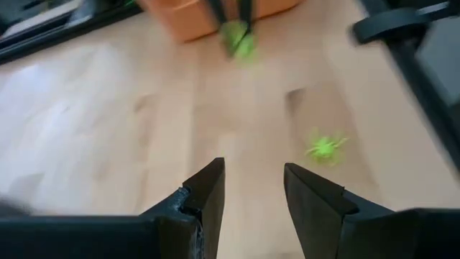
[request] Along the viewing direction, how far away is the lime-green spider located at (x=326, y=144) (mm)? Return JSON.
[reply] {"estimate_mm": 174}
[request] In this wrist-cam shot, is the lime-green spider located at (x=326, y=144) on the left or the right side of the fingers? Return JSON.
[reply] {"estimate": "right"}
